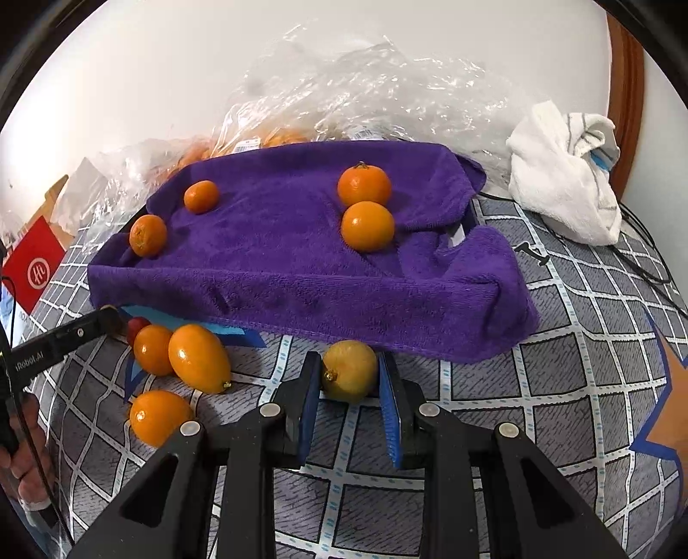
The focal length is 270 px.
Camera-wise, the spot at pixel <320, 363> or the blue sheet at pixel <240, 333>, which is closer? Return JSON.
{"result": "spot at pixel <320, 363>"}
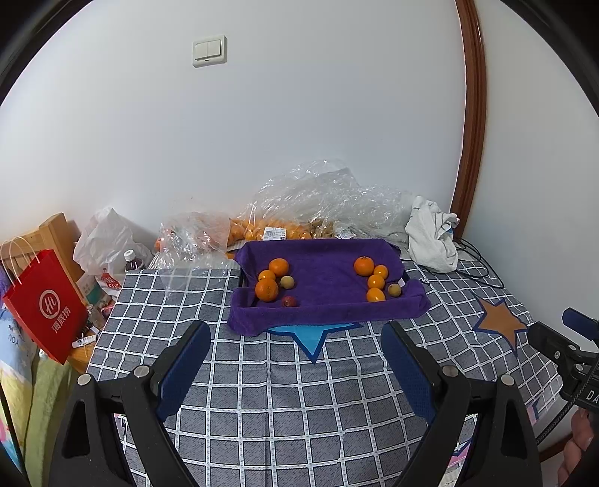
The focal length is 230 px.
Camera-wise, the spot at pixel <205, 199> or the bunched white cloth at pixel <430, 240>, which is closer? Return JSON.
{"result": "bunched white cloth at pixel <430, 240>"}
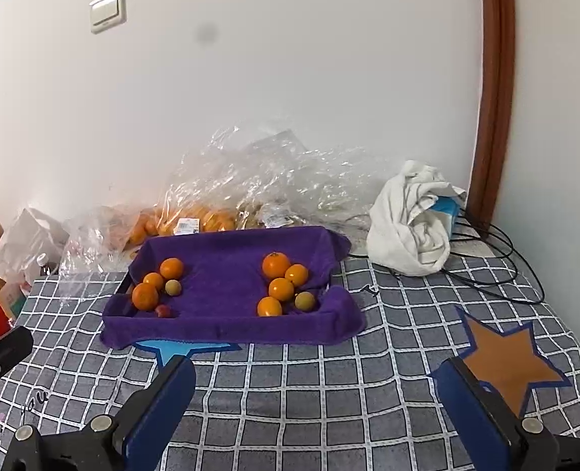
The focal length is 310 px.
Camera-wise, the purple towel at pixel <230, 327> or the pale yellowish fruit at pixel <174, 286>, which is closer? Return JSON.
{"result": "purple towel"}
